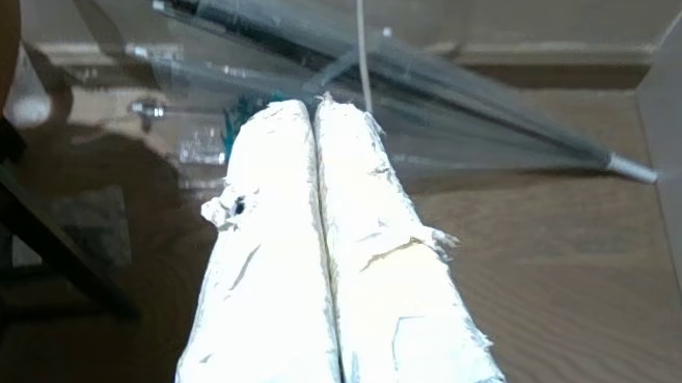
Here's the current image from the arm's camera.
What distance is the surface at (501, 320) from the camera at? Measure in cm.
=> About 75.6 cm.
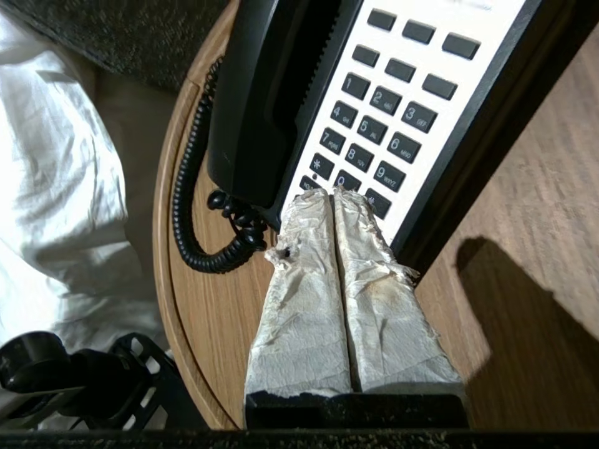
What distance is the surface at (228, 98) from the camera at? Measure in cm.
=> About 22.2 cm.
